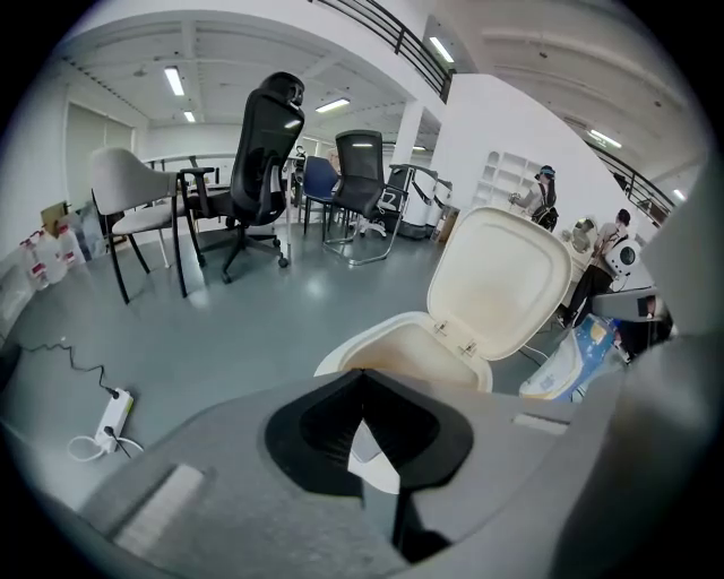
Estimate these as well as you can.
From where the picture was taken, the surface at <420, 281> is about 143.1 centimetres away.
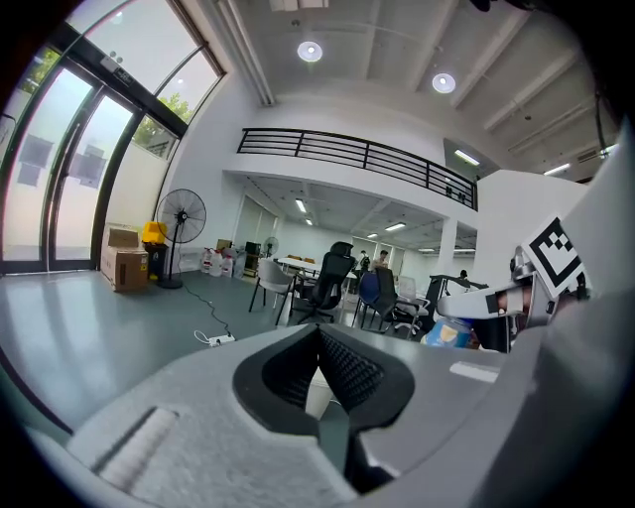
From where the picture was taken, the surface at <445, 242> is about 280.8 centimetres away.
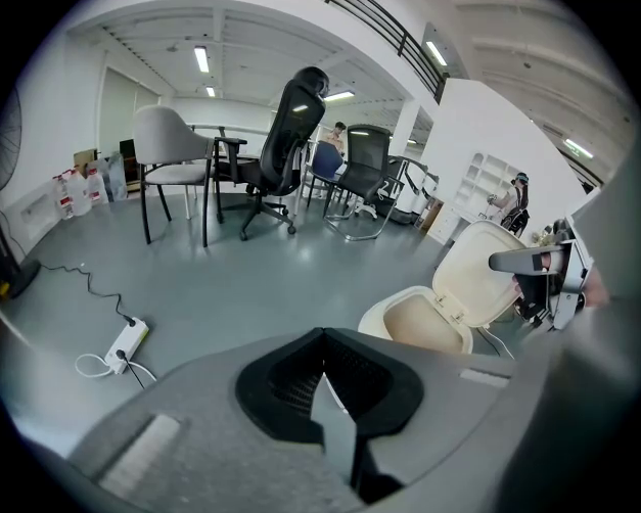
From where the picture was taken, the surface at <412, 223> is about 284.6 centimetres away.
